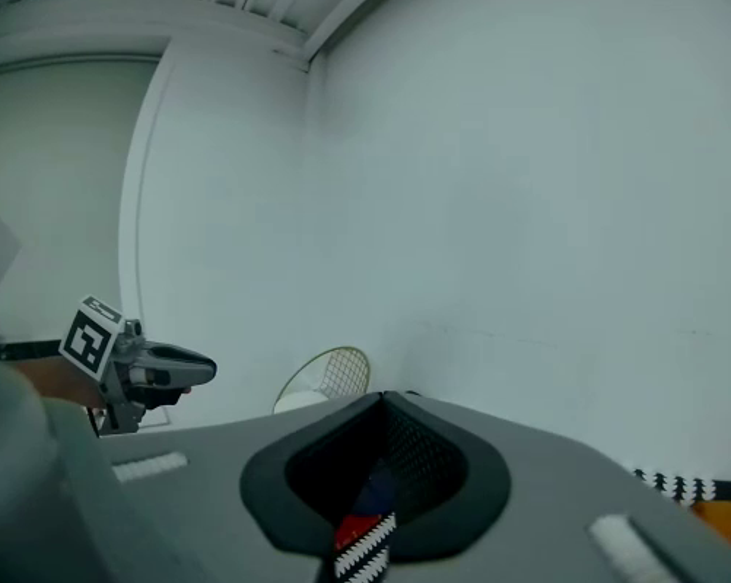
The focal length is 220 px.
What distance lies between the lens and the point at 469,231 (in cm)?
67.3

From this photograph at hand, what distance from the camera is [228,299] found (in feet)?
3.877

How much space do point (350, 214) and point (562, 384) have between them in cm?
111.9

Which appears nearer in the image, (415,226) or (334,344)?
(415,226)

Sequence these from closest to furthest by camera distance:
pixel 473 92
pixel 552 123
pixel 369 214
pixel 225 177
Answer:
pixel 552 123 → pixel 473 92 → pixel 369 214 → pixel 225 177

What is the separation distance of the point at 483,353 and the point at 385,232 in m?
0.628

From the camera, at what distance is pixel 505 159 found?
545mm

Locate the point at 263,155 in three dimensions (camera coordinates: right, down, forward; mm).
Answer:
(-668, -862, 1227)

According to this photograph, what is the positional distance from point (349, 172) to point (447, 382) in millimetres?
1102

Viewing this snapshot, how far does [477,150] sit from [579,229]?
16.29 inches

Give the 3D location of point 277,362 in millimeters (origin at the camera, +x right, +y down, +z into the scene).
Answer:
(-568, 453, 1356)

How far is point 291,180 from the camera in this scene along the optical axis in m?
1.346

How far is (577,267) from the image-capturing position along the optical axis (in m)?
0.437

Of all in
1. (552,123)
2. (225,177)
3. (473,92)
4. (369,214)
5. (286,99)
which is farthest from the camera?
(286,99)

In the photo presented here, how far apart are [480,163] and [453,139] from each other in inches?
6.20

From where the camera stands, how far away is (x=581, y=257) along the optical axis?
1.397 feet

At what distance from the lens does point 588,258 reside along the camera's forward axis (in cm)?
41.1

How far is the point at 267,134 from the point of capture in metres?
1.220

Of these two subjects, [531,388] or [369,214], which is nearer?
[531,388]

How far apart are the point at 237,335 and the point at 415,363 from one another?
1.015 meters

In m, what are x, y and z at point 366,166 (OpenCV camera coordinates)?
(-0.002, -0.607, 0.988)

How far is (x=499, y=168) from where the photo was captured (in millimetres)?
564

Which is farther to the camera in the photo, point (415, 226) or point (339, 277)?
point (339, 277)
